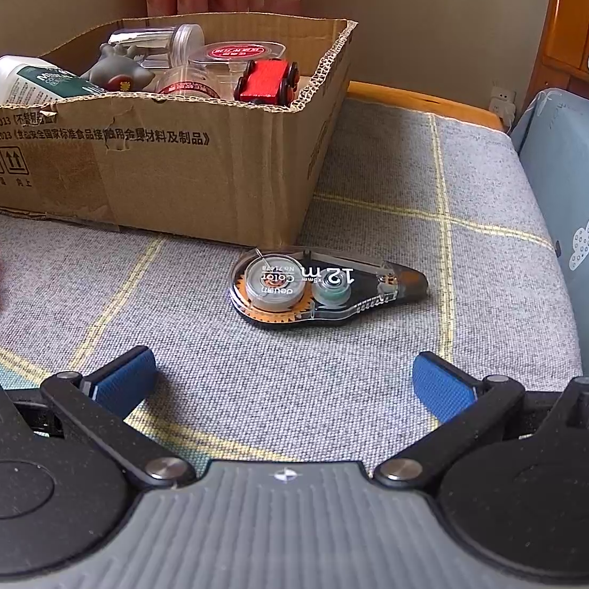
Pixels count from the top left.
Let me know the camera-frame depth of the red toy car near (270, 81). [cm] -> Around 20.0 centimeters.
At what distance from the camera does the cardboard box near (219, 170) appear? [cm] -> Around 16.4 centimeters.
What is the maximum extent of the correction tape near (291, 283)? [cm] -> Around 8.9 centimeters.
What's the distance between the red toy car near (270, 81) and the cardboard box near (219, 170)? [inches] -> Around 2.8 inches.
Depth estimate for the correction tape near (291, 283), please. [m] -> Around 0.170 meters.
